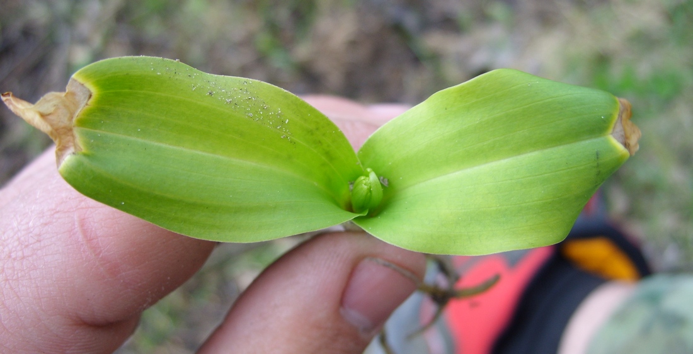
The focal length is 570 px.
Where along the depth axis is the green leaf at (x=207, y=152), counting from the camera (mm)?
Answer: 89 mm
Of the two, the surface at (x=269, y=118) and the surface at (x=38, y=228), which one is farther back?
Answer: The surface at (x=38, y=228)
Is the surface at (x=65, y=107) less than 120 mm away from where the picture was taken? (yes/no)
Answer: Yes
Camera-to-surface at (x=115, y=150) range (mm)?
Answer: 83 mm
